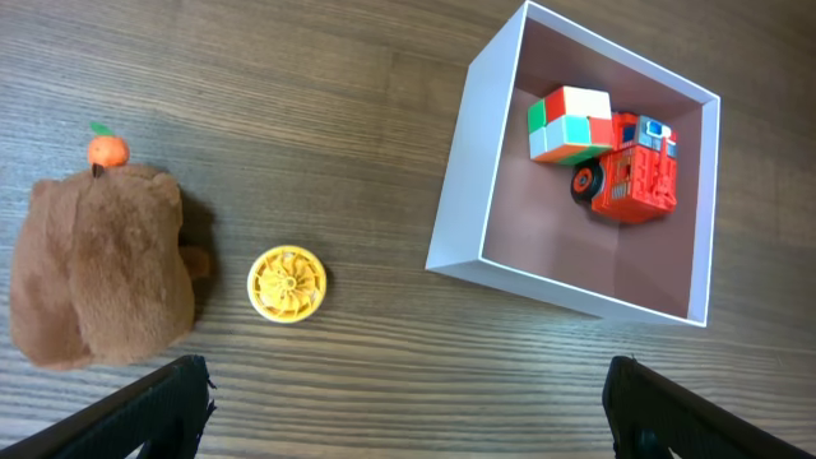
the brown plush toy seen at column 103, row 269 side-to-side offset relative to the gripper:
14.4 centimetres to the left.
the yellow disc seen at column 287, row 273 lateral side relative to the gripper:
Left.
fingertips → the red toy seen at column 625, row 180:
30.3 centimetres.
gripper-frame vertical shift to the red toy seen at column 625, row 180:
3.7 centimetres down.
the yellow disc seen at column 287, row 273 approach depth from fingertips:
16.1 centimetres.
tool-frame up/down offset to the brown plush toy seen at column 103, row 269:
3.0 centimetres down.
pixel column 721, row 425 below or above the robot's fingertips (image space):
Below.
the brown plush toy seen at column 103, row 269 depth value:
19.3 centimetres.
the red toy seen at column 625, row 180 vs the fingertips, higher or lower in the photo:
Higher.
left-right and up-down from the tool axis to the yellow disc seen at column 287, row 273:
8.0 centimetres to the left / 7.3 centimetres down.
